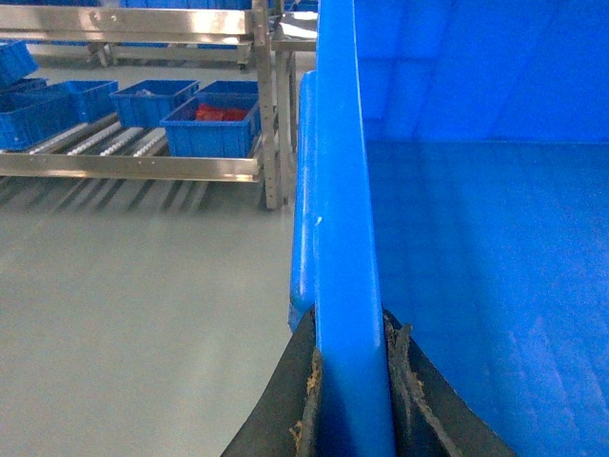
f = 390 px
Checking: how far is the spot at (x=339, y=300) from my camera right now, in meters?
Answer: 0.087 m
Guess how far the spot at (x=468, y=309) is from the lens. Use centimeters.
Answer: 24.9 cm
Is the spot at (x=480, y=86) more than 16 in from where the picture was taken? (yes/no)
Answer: no
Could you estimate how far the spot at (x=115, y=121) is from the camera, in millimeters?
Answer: 1946 mm
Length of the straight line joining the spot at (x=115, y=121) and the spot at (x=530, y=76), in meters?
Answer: 2.093 m
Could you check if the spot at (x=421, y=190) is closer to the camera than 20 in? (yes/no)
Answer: yes
